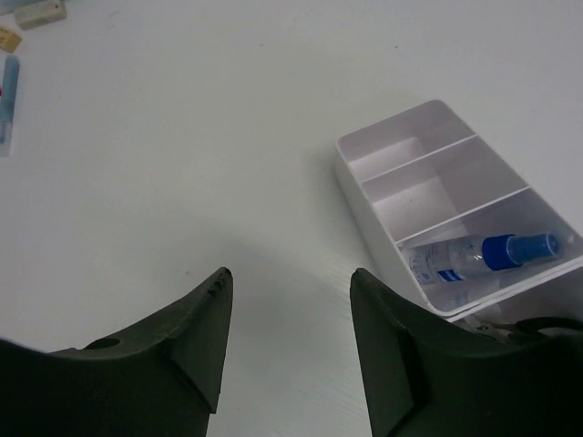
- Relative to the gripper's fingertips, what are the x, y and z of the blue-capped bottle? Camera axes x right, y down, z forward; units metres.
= (0.124, 0.000, 0.089)
